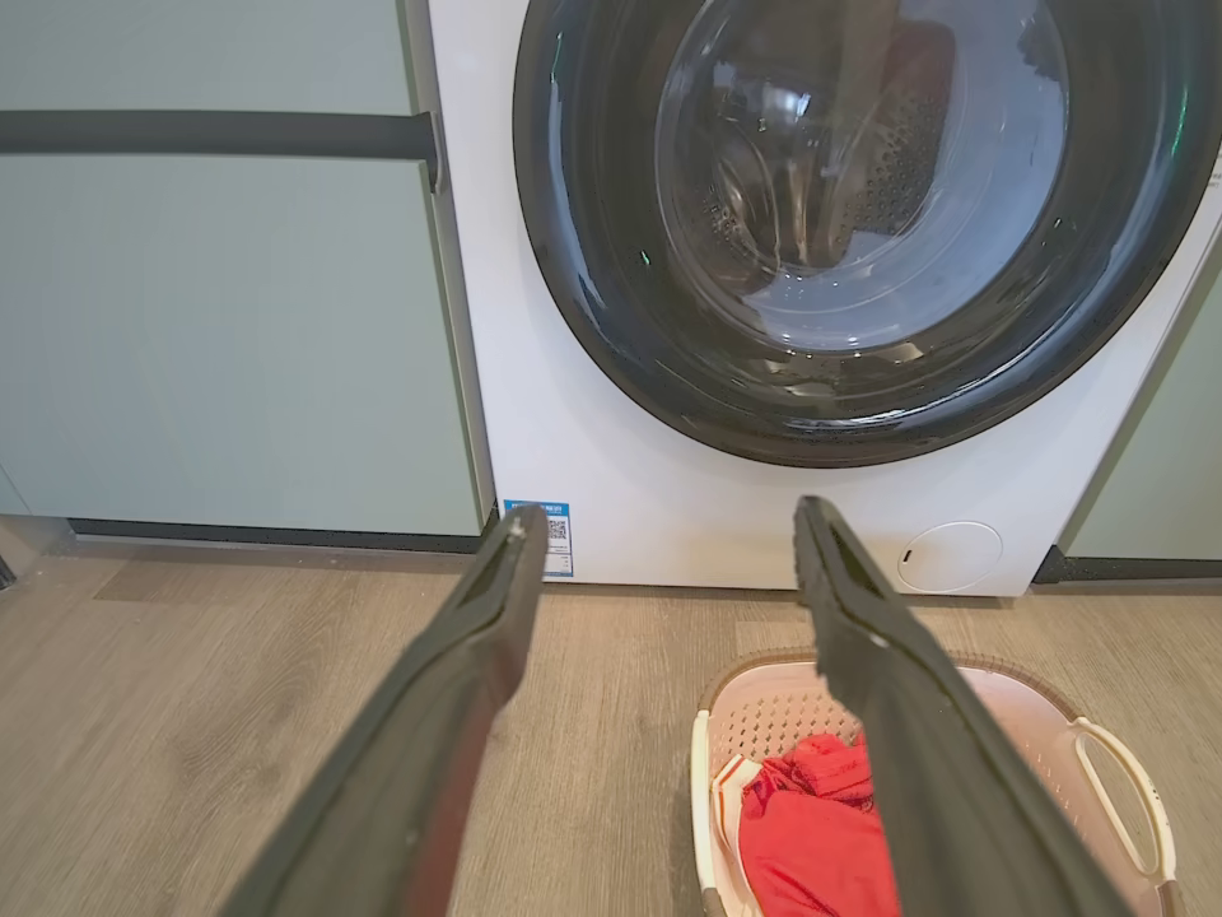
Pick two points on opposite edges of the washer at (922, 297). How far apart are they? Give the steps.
Actual span ≈ 59.8 cm
Endpoints: (467, 297), (1184, 297)
Apparent span = 1184 - 467 = 717 px
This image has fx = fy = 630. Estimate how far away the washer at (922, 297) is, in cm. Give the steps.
Distance = focal length × actual span / apparent span = 630 × 59.8 / 717 = 52.5 cm
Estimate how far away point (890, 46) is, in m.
0.427
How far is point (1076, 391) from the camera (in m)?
0.563
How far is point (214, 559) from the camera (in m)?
0.752
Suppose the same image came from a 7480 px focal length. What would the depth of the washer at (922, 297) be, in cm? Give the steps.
Distance = focal length × actual span / apparent span = 7480 × 59.8 / 717 = 623.9 cm
